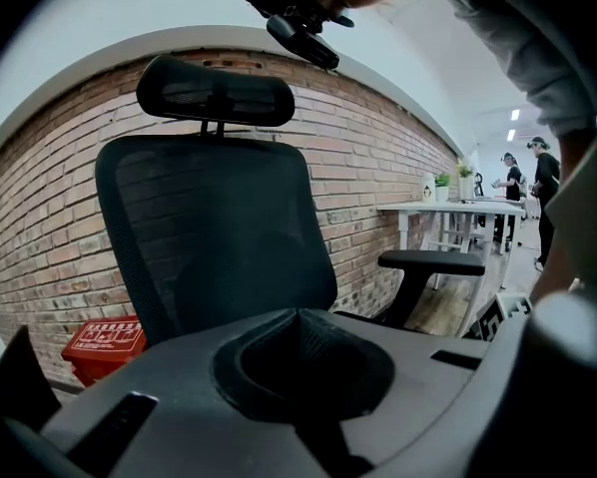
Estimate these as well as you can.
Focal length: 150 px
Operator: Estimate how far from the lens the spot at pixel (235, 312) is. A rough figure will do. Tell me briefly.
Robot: Roughly 28 centimetres.
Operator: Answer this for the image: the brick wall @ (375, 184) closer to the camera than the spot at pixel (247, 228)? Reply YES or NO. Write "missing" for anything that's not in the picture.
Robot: NO
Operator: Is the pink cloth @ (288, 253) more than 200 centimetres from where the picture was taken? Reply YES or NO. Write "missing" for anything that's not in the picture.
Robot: missing
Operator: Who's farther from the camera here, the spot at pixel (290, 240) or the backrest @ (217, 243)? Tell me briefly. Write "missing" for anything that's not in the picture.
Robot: That would be the spot at pixel (290, 240).
